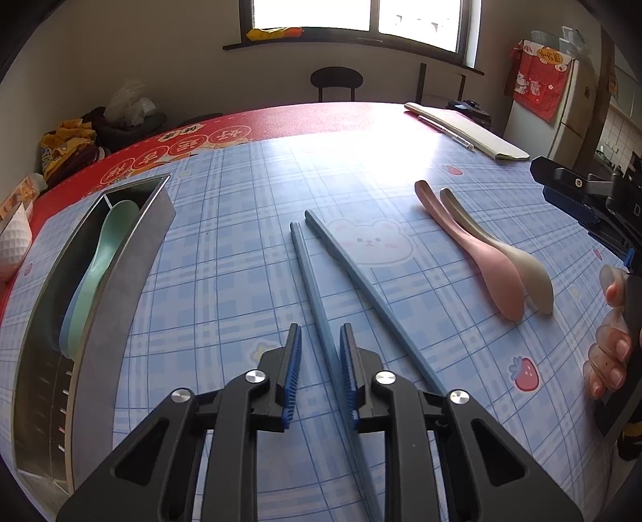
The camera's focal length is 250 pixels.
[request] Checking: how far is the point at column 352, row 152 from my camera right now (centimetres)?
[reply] about 27.8 cm
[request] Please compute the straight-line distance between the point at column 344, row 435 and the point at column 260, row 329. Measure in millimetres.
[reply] about 73 mm
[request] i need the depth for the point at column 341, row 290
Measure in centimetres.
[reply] about 15.1 cm
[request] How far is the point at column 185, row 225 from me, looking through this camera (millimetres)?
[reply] about 193 mm
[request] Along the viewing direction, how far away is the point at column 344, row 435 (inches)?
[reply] about 3.8 in
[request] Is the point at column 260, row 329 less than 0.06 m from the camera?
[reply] no
